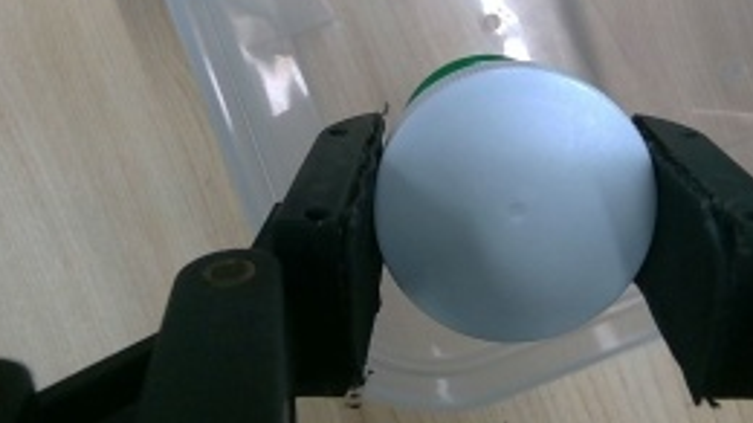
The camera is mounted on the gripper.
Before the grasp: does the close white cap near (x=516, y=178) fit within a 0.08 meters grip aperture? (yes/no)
Yes.

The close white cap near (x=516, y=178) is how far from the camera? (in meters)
The picture puts the close white cap near (x=516, y=178) at a depth of 0.087 meters.

